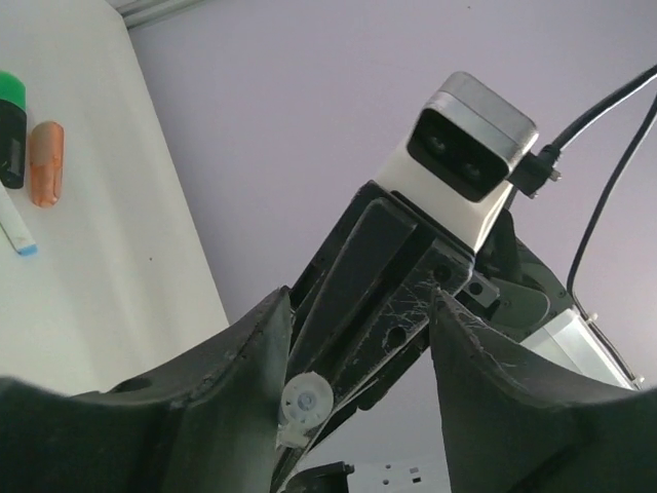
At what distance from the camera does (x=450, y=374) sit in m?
0.116

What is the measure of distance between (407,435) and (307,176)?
474mm

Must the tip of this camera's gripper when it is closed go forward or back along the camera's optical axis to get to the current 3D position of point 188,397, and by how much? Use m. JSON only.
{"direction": "back", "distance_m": 0.080}

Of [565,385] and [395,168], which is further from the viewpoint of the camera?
[395,168]

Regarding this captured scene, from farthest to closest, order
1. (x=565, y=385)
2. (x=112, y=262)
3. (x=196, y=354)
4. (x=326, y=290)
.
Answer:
1. (x=112, y=262)
2. (x=326, y=290)
3. (x=196, y=354)
4. (x=565, y=385)

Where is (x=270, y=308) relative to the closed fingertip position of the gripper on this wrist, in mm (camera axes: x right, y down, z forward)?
(-27, -1, -21)

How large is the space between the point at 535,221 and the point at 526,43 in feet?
1.009

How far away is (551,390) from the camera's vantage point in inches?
2.57

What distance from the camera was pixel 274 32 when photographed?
0.775 meters

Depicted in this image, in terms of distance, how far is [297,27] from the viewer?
0.772 metres

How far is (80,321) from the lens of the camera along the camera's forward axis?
1.286ft

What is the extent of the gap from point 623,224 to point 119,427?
84.6cm

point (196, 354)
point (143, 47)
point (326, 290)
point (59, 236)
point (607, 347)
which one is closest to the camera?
point (196, 354)

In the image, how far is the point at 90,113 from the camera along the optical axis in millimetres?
538

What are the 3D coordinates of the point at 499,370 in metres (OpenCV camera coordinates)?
(0.032, 0.023, 0.080)

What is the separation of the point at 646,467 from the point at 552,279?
27.0 centimetres

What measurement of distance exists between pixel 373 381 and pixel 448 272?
0.070 meters

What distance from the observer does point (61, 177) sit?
0.405 metres

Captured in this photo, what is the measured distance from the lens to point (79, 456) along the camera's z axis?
0.160 feet

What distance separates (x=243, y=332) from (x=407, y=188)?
11.5 centimetres

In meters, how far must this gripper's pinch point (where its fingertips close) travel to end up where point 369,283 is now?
0.036

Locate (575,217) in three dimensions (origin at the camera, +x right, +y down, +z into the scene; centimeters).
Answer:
(41.8, -5.0, 71.2)

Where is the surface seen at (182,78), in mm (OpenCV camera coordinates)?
(-252, -292, 788)

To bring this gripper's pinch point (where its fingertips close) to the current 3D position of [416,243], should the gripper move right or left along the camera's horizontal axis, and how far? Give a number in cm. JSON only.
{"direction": "right", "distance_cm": 2.7}

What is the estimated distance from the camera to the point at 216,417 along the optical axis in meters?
0.080

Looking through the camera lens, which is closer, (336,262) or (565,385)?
(565,385)

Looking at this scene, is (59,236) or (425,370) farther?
(425,370)
